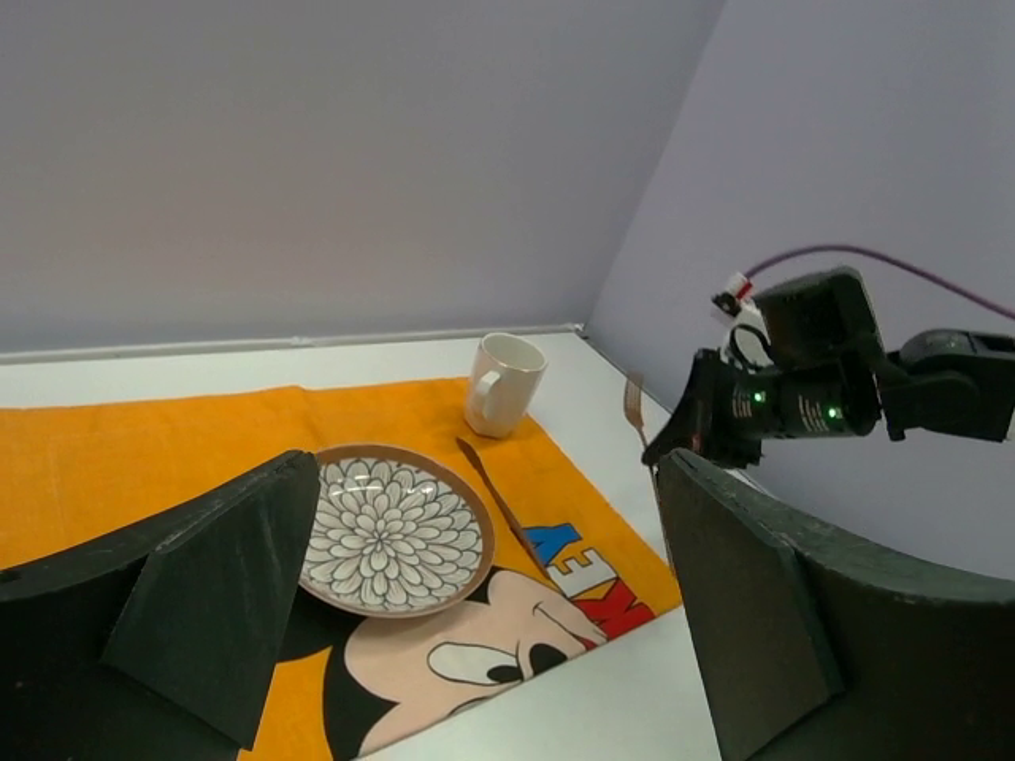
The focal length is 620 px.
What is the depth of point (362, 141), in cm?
72.5
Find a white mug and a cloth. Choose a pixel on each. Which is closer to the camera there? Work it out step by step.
White mug: pixel (509, 365), depth ≈ 76.3 cm
Cloth: pixel (86, 471), depth ≈ 53.3 cm
Depths: 53.3 < 76.3
Answer: cloth
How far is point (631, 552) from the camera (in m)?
0.675
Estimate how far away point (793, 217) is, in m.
0.859
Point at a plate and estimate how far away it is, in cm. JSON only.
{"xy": [400, 547], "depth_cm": 57.0}
